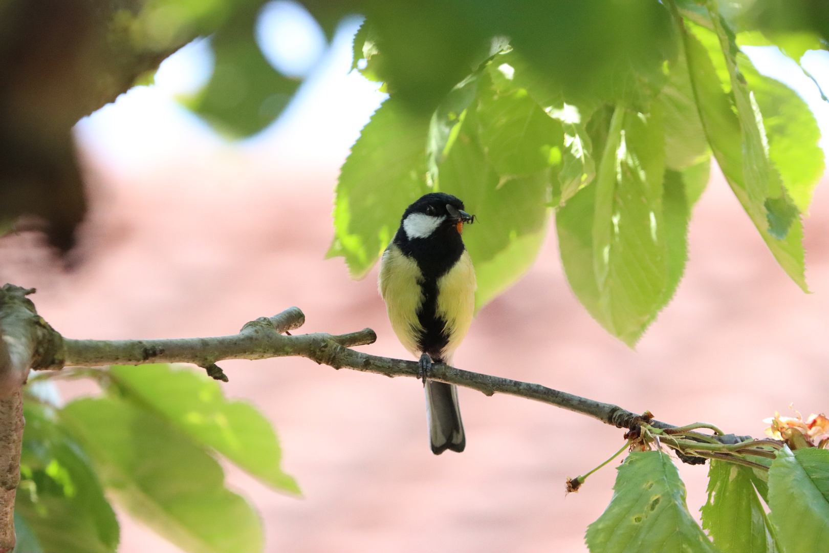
Q1. How much length does the blurred green leaf at pixel <733, 156> have in inches?
A1. 4.1

